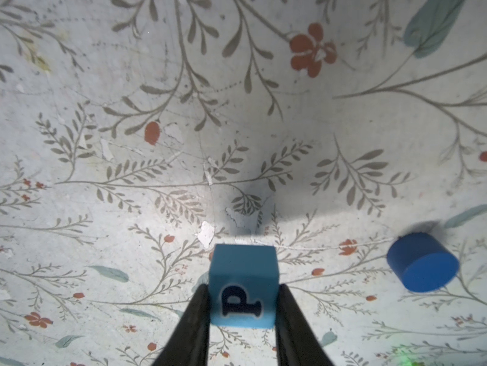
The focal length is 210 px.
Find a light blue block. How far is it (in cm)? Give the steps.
Pixel: (243, 286)
Edges: (208, 284), (278, 287)
Size in pixels = √((278 - 208)² + (287 - 284)²) = 70 px
Actual size ≈ 2.8 cm
Depth = focal length · actual size / size in pixels = 210 · 2.8 / 70 = 8.4 cm
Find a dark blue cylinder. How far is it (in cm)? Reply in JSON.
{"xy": [423, 264], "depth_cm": 11.2}
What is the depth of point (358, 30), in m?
0.083
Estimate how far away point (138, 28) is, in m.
0.083
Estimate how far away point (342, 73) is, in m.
0.089
